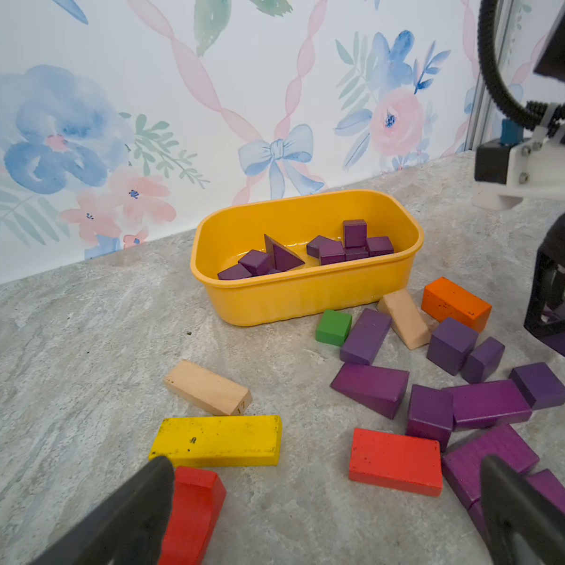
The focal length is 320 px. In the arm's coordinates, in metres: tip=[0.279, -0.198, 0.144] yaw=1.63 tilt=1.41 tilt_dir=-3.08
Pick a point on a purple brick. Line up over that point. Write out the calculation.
Purple brick: at (373, 385)
Where the gripper would land: below the image
Error right in the image ≈ 0.031 m
Error up in the image ≈ 0.115 m
Image right, in the arm's axes = (cos(yaw), sin(yaw)) = (cos(1.63), sin(1.63)) = (-0.059, 0.998)
Image up, in the arm's axes = (-sin(yaw), cos(yaw)) = (-0.998, -0.059)
Move = error right × image right + error up × image up = 0.031 × (-0.059, 0.998) + 0.115 × (-0.998, -0.059) = (-0.117, 0.024) m
Target = tip + move = (0.279, -0.198) + (-0.117, 0.024) = (0.162, -0.174) m
Distance to move = √((-0.117)² + 0.024²) = 0.119 m
Lined up before moving (within 0.02 m)? 0.119 ≥ 0.02, so no
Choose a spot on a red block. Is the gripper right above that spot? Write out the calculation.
Red block: at (200, 493)
Where the gripper would land: below the image
Error right in the image ≈ -0.085 m
Error up in the image ≈ 0.040 m
Image right, in the arm's axes = (cos(yaw), sin(yaw)) = (cos(1.63), sin(1.63)) = (-0.059, 0.998)
Image up, in the arm's axes = (-sin(yaw), cos(yaw)) = (-0.998, -0.059)
Move = error right × image right + error up × image up = -0.085 × (-0.059, 0.998) + 0.040 × (-0.998, -0.059) = (-0.035, -0.087) m
Target = tip + move = (0.279, -0.198) + (-0.035, -0.087) = (0.244, -0.285) m
Distance to move = √((-0.035)² + (-0.087)²) = 0.094 m
Lined up (within 0.02 m)? 0.094 ≥ 0.02, so no
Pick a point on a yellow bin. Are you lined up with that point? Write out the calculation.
Yellow bin: at (310, 289)
Where the gripper would land: below the image
Error right in the image ≈ -0.021 m
Error up in the image ≈ 0.203 m
Image right, in the arm's axes = (cos(yaw), sin(yaw)) = (cos(1.63), sin(1.63)) = (-0.059, 0.998)
Image up, in the arm's axes = (-sin(yaw), cos(yaw)) = (-0.998, -0.059)
Move = error right × image right + error up × image up = -0.021 × (-0.059, 0.998) + 0.203 × (-0.998, -0.059) = (-0.201, -0.033) m
Target = tip + move = (0.279, -0.198) + (-0.201, -0.033) = (0.078, -0.231) m
Distance to move = √((-0.201)² + (-0.033)²) = 0.204 m
Lined up (within 0.02 m)? 0.204 ≥ 0.02, so no
